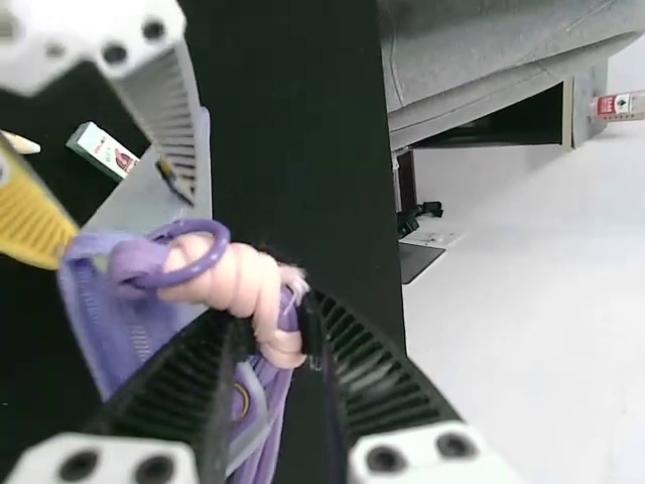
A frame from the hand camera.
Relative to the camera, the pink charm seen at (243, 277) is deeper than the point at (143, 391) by 2.0 cm.
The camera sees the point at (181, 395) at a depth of 9.2 cm.
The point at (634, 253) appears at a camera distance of 121.5 cm.
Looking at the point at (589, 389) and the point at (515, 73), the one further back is the point at (589, 389).
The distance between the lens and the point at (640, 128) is 148.7 cm.
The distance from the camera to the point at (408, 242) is 165.9 cm.
